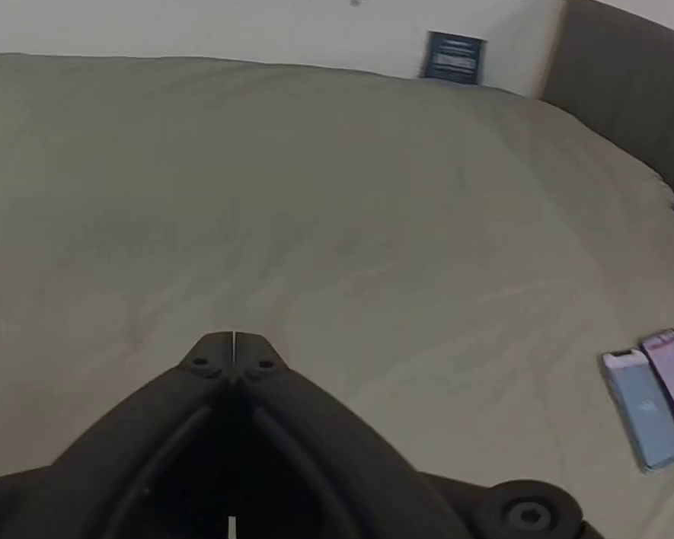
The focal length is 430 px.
By my estimate, the bed at (219, 195) is 20.0 in from the camera.
Between point (341, 289) and the bed at (219, 195), the distance is 7.7 in.
The vector from point (503, 115) to point (167, 115) has a length of 28.2 in.
From the viewpoint of this photo, point (341, 289) is 17.2 in away.
In this image, the depth of point (302, 173) is roughly 22.7 in.
Weighing point (167, 115) against point (381, 253) for camera distance, the nearer is point (381, 253).
When point (337, 144) and point (536, 116) are compared by distance to the camera, the closer is point (337, 144).
